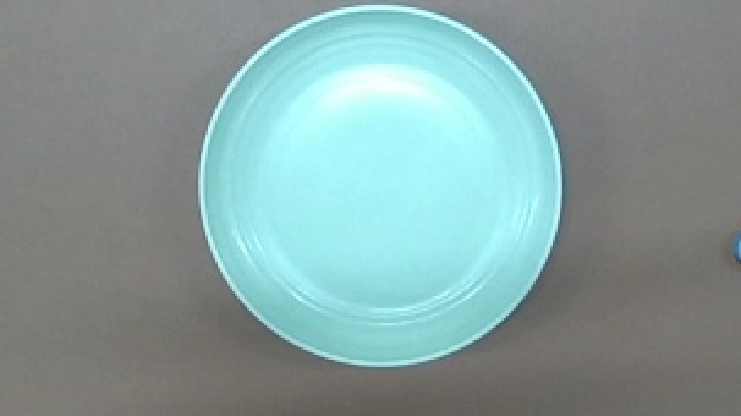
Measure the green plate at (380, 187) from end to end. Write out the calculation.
Real size ≈ 19.8 cm
Edges: (199, 187), (563, 187)
Apparent size = 563 - 199 = 364 px
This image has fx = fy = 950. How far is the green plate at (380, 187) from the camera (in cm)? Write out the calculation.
Distance from the camera = focal length * real size / apparent size = 950 * 19.8 / 364 = 51.7 cm
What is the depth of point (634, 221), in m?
0.538
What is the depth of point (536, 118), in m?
0.509
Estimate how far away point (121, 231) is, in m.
0.548
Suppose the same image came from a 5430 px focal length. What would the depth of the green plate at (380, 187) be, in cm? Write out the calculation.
Distance from the camera = focal length * real size / apparent size = 5430 * 19.8 / 364 = 295.4 cm
